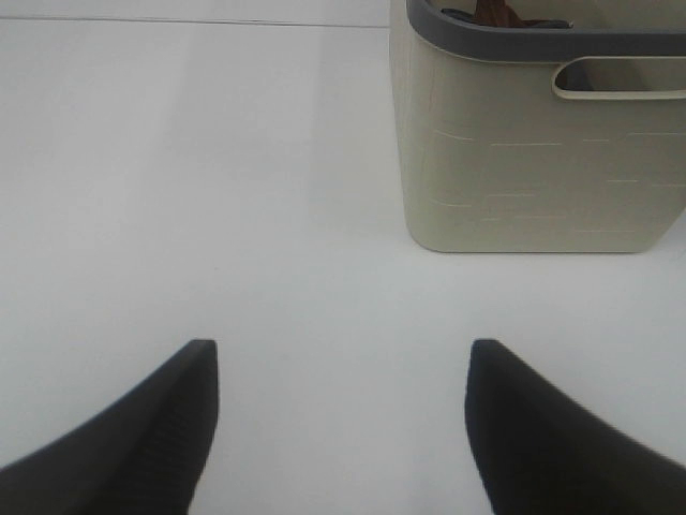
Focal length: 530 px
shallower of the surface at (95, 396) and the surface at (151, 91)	the surface at (95, 396)
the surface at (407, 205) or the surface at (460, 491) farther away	the surface at (407, 205)
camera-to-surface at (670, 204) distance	39.1 centimetres
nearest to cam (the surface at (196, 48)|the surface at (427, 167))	the surface at (427, 167)
